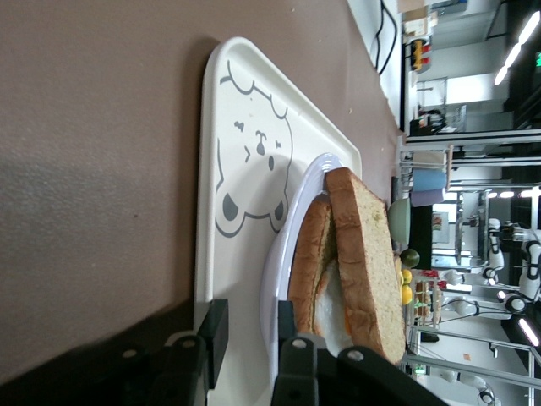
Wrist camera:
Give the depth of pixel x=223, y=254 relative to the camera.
186 millimetres
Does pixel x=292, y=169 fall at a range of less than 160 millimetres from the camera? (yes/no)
no
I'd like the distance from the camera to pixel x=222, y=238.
184 millimetres
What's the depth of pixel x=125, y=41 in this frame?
126 millimetres
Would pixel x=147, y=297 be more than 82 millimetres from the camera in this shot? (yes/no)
yes
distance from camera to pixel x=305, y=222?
241 millimetres
